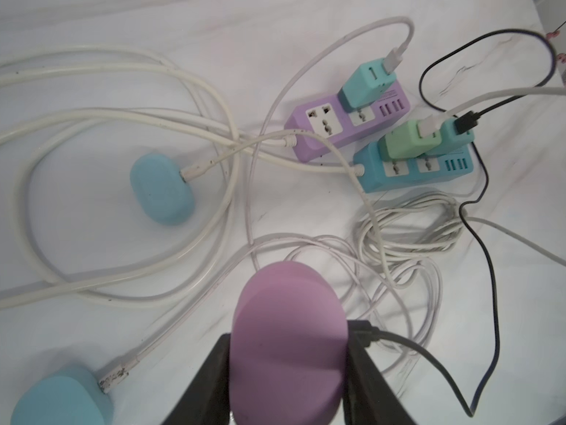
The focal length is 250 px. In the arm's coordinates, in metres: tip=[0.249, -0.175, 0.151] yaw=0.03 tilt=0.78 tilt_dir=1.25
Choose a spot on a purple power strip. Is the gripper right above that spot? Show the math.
Purple power strip: pixel (342, 127)
Spot straight below the gripper: (289, 347)
Error right in the image: about 0.097 m
Error up in the image: about 0.172 m
Image right, in the arm's axes = (cos(yaw), sin(yaw)) = (cos(0.03), sin(0.03)) = (1.000, 0.030)
Image up, in the arm's axes = (-sin(yaw), cos(yaw)) = (-0.030, 1.000)
Move = error right * image right + error up * image up = 0.097 * (1.000, 0.030) + 0.172 * (-0.030, 1.000) = (0.092, 0.175) m
Target = tip + move = (0.249, -0.175) + (0.092, 0.175) = (0.341, 0.000) m
Length of the move = sqrt(0.092^2 + 0.175^2) = 0.198 m
Lined up (within 0.02 m)? 0.198 >= 0.02, so no
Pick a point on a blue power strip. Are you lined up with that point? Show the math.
Blue power strip: pixel (386, 175)
Spot straight below the gripper: (289, 347)
Error right in the image: about 0.149 m
Error up in the image: about 0.126 m
Image right, in the arm's axes = (cos(yaw), sin(yaw)) = (cos(0.03), sin(0.03)) = (1.000, 0.030)
Image up, in the arm's axes = (-sin(yaw), cos(yaw)) = (-0.030, 1.000)
Move = error right * image right + error up * image up = 0.149 * (1.000, 0.030) + 0.126 * (-0.030, 1.000) = (0.145, 0.130) m
Target = tip + move = (0.249, -0.175) + (0.145, 0.130) = (0.394, -0.045) m
Length of the move = sqrt(0.145^2 + 0.130^2) = 0.195 m
Lined up (within 0.02 m)? 0.195 >= 0.02, so no
